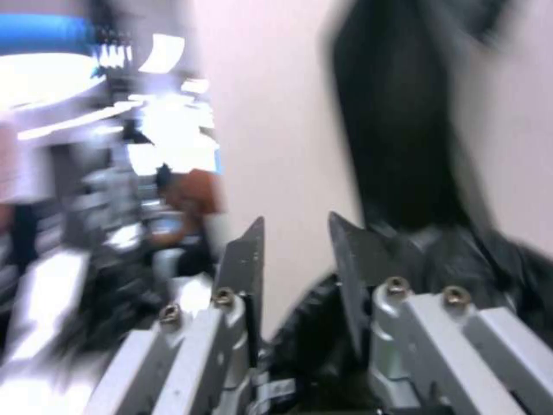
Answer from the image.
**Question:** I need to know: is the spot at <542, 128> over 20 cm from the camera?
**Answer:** yes

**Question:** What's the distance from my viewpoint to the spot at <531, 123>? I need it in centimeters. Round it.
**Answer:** 32 cm

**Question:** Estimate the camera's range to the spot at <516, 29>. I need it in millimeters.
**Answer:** 313 mm

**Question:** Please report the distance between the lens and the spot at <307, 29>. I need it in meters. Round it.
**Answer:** 0.50 m

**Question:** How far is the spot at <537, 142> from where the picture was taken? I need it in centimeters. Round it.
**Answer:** 32 cm

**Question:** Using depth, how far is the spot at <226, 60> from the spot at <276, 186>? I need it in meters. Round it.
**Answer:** 0.26 m

